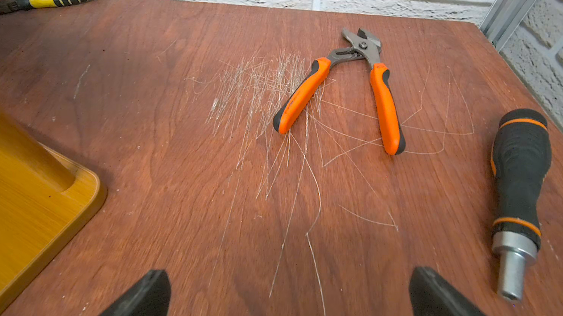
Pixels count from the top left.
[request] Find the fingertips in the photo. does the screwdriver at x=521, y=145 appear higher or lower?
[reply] The screwdriver at x=521, y=145 is higher in the photo.
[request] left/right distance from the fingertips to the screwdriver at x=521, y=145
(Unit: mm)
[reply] That's 186 mm to the right.
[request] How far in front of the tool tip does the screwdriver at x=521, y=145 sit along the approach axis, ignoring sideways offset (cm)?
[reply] Approximately 12.1 cm.
